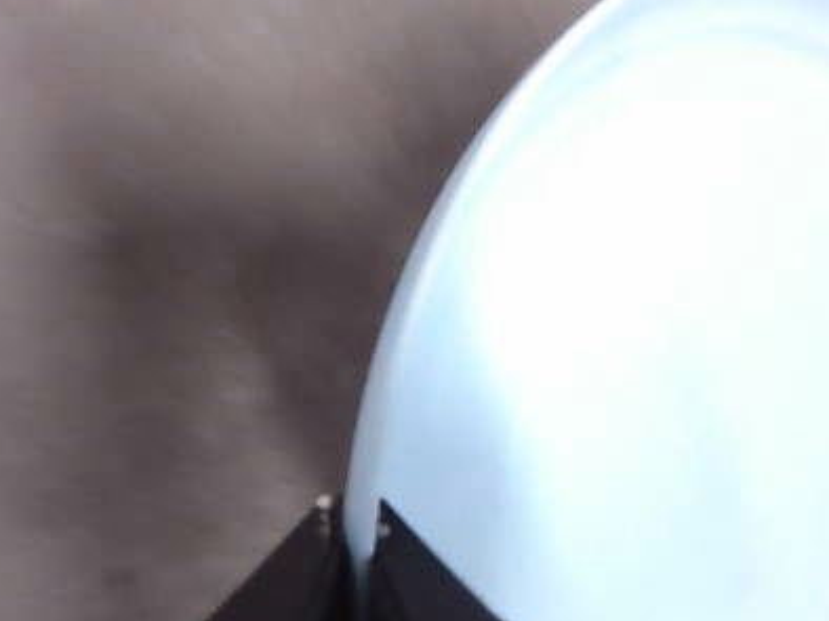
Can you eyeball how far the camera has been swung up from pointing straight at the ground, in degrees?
21 deg
